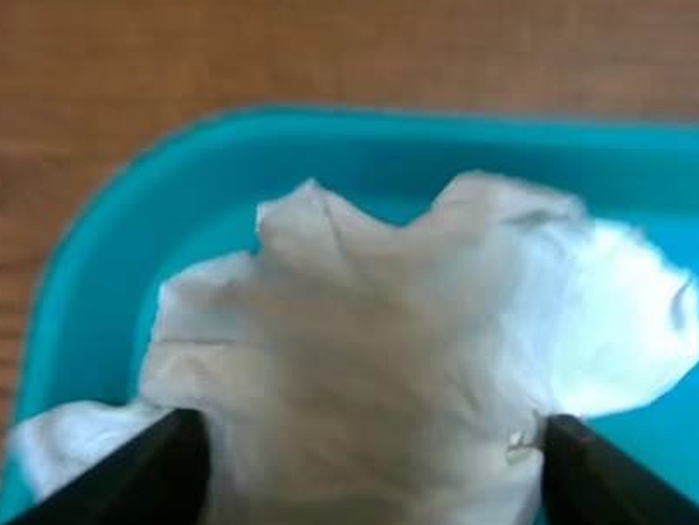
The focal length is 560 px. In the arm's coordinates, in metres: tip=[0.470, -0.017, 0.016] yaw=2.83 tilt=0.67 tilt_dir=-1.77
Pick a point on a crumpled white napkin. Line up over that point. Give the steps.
Crumpled white napkin: at (409, 325)
Spot straight below the gripper: (370, 438)
Error right in the image ~ 0.007 m
Error up in the image ~ 0.019 m
Image right, in the arm's axes = (cos(yaw), sin(yaw)) = (cos(2.83), sin(2.83)) = (-0.952, 0.307)
Image up, in the arm's axes = (-sin(yaw), cos(yaw)) = (-0.307, -0.952)
Move = error right * image right + error up * image up = 0.007 * (-0.952, 0.307) + 0.019 * (-0.307, -0.952) = (-0.012, -0.016) m
Goal = tip + move = (0.470, -0.017) + (-0.012, -0.016) = (0.458, -0.033) m
Length of the move = sqrt((-0.012)**2 + (-0.016)**2) = 0.02000 m
Lined up before moving (within 0.02 m)? 0.02000 >= 0.02, so no
